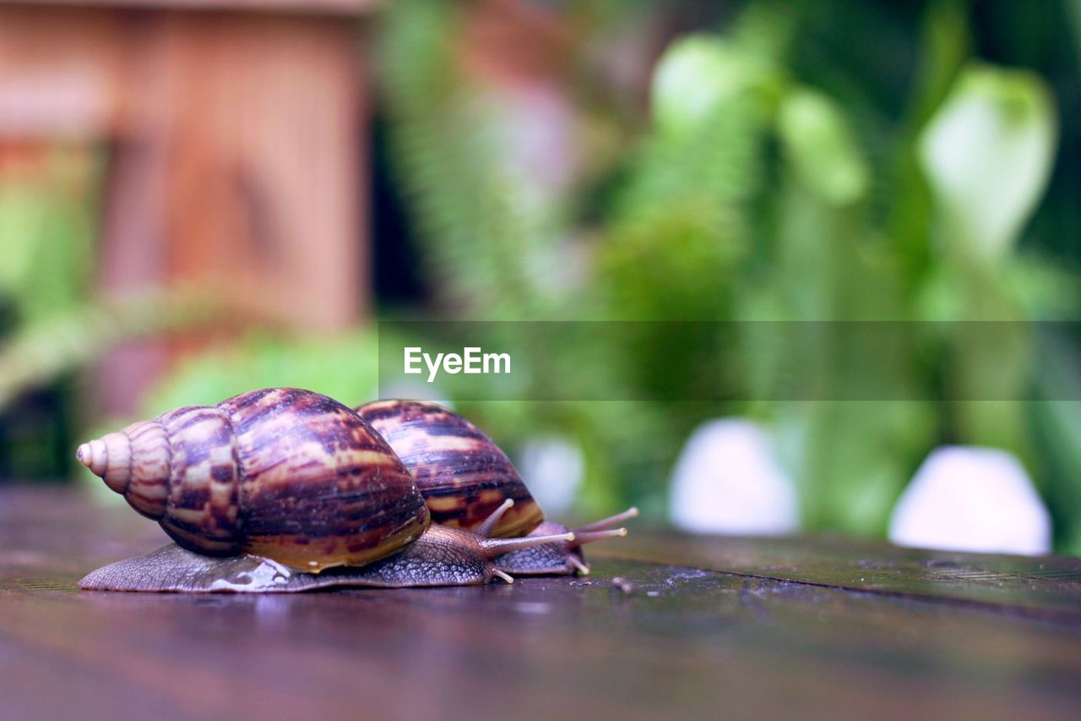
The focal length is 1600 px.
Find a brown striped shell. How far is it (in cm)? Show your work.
Location: (266, 480)
Endpoints: (78, 450), (425, 509)
Apparent size = √((425 - 78)² + (509 - 450)²) = 352 px
Physical size ≈ 7.2 cm
Depth = focal length × physical size / apparent size = 1600 × 7.2 / 352 = 32.7 cm
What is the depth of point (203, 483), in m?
0.326
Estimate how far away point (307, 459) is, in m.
0.328
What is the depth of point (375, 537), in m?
0.329
